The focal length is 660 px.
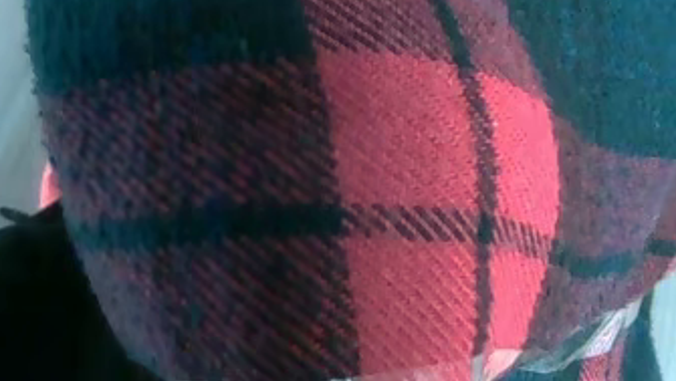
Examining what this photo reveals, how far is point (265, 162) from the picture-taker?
0.06 metres

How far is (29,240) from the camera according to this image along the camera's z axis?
0.23m

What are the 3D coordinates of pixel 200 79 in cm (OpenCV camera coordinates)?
(-1.2, -1.0, 5.8)

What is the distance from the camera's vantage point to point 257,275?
0.189 ft

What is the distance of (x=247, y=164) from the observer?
5.8cm

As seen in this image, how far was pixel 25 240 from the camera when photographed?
0.766 ft

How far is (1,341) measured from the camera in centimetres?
21.2

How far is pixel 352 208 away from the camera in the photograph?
59mm

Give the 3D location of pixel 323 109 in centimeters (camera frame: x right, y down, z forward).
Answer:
(-0.1, -0.7, 5.9)

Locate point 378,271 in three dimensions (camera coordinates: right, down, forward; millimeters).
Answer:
(4, 7, 59)

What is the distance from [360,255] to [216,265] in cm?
1.3

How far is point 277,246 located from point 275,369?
0.01 meters

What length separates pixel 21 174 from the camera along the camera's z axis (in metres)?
0.26

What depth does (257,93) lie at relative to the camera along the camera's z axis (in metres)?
0.06
